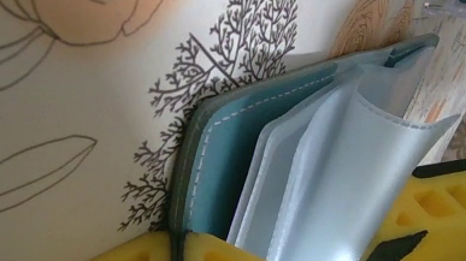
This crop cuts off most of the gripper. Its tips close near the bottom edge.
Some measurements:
Prompt: Which way is the teal cover at (220, 158) from the fingertips, left or right, and how far?
Response: Should be 0.8 centimetres to the right.

Prompt: The teal cover at (220, 158) - up or down from the tool axis in the wrist image?
Response: Direction: up.

